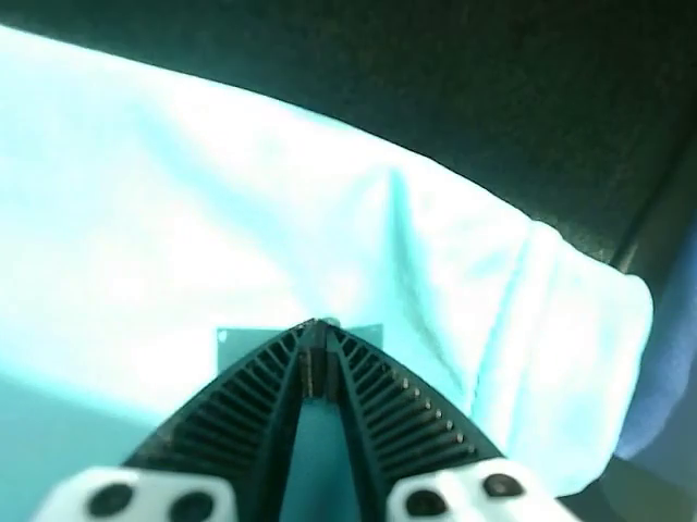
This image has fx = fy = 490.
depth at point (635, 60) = 127 millimeters
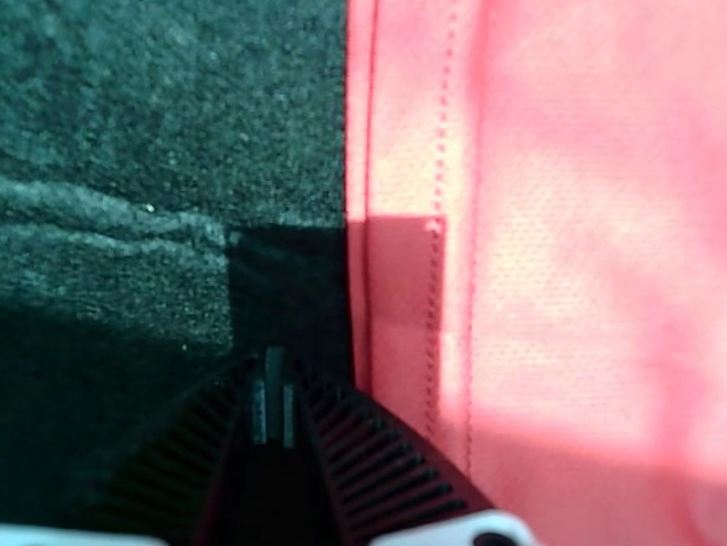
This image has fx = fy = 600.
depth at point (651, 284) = 130 millimeters
